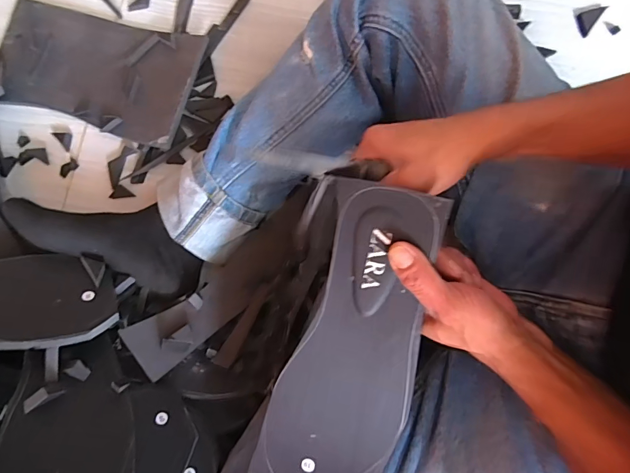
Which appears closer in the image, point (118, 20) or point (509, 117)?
point (509, 117)

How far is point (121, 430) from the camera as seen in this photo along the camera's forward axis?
36.3 centimetres

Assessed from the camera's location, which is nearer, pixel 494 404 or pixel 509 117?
pixel 509 117

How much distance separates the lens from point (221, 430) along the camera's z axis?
1.361 ft

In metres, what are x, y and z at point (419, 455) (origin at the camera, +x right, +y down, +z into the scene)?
(0.085, 0.182, 0.355)

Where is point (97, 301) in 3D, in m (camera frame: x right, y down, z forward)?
(-0.219, 0.064, 0.403)

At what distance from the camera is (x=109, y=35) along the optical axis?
0.516 meters

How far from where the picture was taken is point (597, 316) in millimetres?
345

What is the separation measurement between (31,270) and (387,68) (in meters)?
0.407

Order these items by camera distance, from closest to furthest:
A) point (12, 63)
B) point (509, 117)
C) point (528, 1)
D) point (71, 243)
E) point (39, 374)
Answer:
point (509, 117), point (39, 374), point (71, 243), point (12, 63), point (528, 1)

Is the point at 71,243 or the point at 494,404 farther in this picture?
the point at 71,243

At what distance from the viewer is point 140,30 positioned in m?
0.522

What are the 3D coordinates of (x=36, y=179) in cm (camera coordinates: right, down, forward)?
(-34.6, -7.1, 48.8)

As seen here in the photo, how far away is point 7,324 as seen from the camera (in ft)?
1.181

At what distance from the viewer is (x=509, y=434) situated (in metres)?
0.372

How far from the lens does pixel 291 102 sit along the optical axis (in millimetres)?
414

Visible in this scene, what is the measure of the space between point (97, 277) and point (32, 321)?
6.9 centimetres

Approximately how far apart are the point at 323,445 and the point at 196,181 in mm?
280

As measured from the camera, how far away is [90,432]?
0.352m

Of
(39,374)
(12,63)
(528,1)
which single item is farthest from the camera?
(528,1)

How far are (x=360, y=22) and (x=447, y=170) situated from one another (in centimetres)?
17.7

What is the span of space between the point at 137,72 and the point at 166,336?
33.1 cm

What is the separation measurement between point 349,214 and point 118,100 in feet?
1.199
